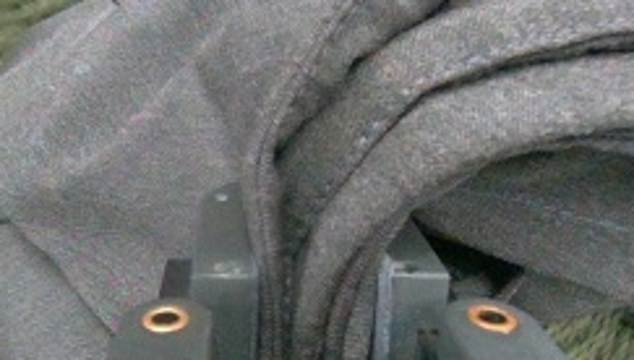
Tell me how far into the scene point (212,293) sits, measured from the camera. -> It's 3 in away.
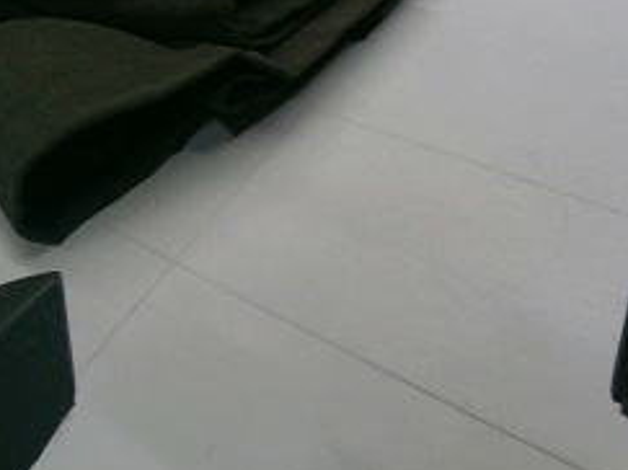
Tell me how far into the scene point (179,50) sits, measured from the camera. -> It's 9 in away.
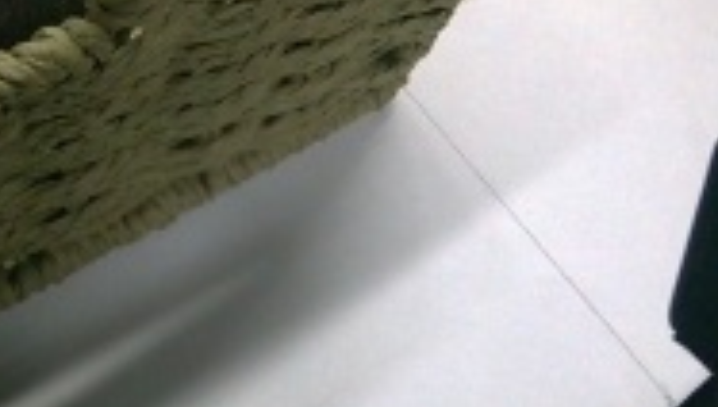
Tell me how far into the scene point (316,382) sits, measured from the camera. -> It's 6 in away.
